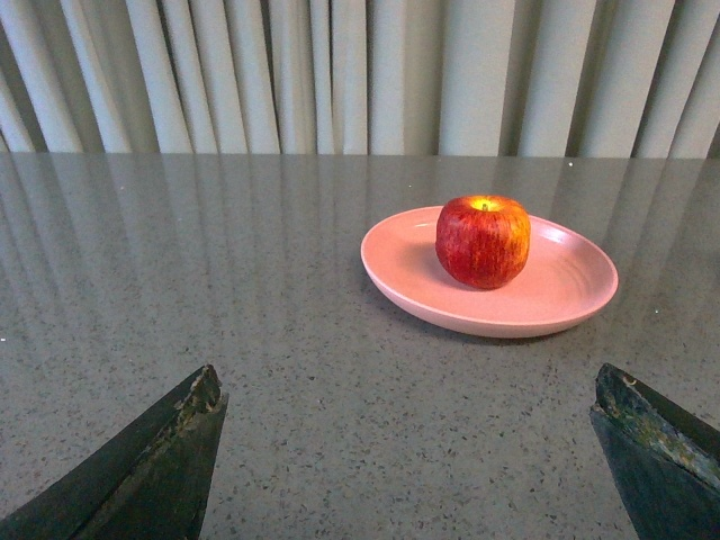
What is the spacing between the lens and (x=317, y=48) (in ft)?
2.083

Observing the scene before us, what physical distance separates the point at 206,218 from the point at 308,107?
0.975ft

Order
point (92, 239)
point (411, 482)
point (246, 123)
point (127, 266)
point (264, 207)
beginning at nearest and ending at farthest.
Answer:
1. point (411, 482)
2. point (127, 266)
3. point (92, 239)
4. point (264, 207)
5. point (246, 123)

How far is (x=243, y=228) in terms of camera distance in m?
0.463

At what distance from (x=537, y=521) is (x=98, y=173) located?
666 mm

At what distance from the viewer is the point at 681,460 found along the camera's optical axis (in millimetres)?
75

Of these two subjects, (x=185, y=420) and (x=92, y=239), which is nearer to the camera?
(x=185, y=420)

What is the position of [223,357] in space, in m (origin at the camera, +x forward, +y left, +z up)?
(0.286, 0.087, -0.051)

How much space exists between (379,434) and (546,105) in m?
0.623

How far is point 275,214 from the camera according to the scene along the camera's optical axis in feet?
1.635

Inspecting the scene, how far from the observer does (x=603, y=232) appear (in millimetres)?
468

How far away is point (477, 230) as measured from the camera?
31.5 cm

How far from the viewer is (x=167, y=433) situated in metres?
0.076

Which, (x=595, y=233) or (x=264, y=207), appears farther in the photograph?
(x=264, y=207)

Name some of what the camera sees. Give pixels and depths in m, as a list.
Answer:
- apple [482,239]: 0.314 m
- plate [561,303]: 0.331 m

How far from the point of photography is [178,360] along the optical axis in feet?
0.931

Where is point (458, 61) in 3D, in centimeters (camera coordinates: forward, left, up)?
(65.4, -14.5, 31.5)
